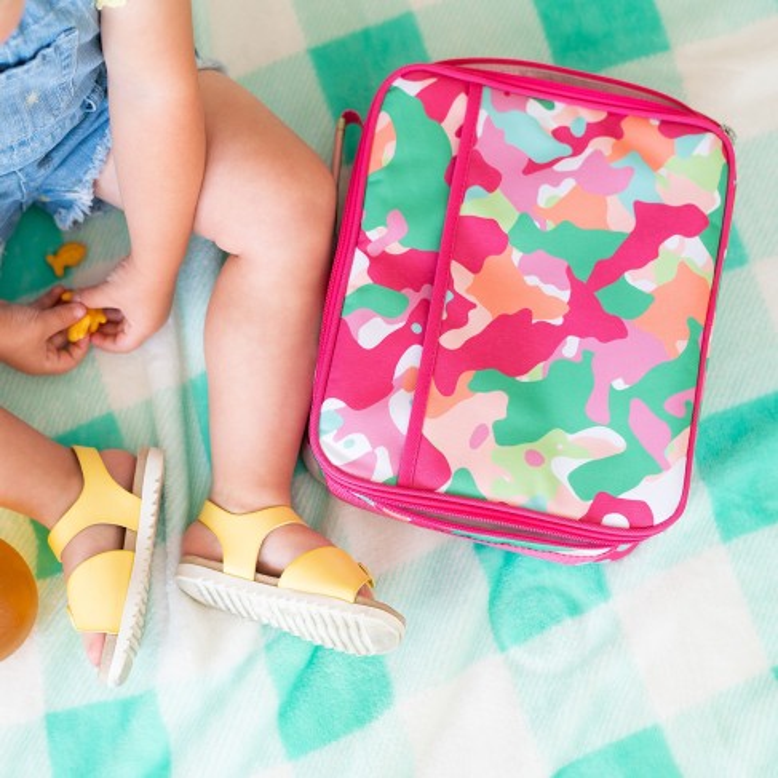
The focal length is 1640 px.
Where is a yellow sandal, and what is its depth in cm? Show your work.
Position in the image: (112, 571)
Endpoints: (99, 456), (109, 682)
Span in the image = √((109 - 99)² + (682 - 456)²) = 226 px
Physical span ≈ 13.5 cm
Depth = focal length · physical span / span in the image = 1640 · 13.5 / 226 = 98.0 cm
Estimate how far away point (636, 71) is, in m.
1.10
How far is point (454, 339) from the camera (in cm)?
95.9
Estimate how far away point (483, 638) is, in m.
1.01
